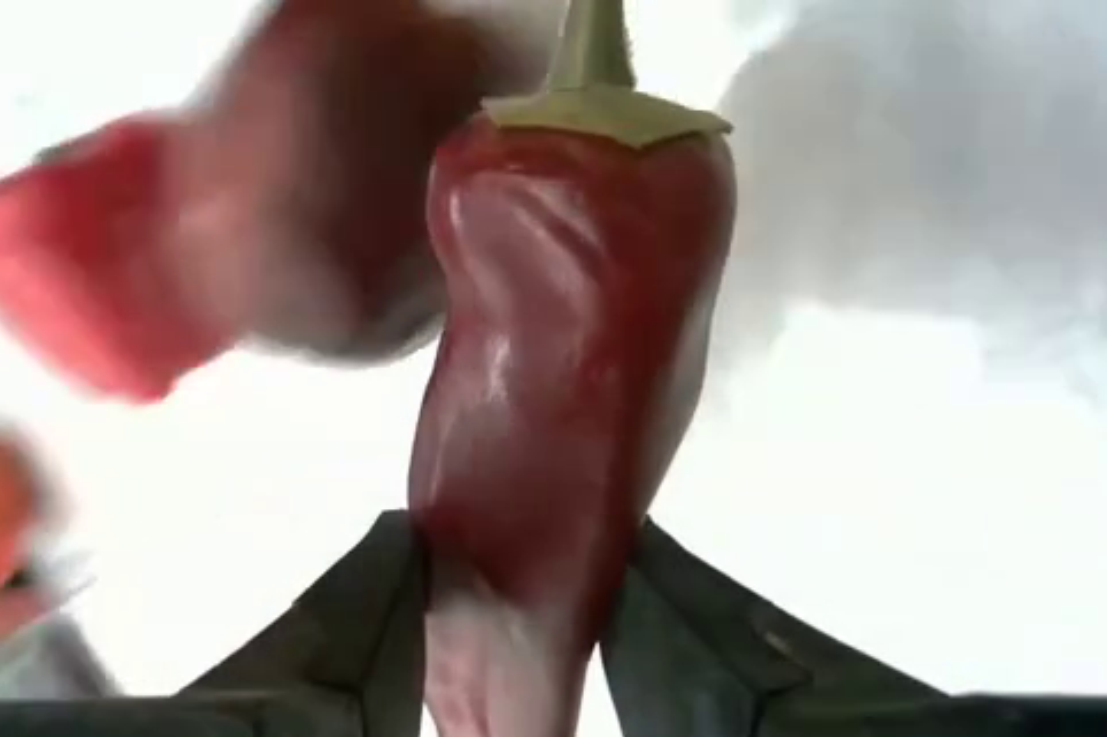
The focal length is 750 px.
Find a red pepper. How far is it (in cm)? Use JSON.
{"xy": [582, 196], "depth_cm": 6.9}
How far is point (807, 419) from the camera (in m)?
0.170
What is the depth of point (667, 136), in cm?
7.2
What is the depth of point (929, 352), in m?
0.151
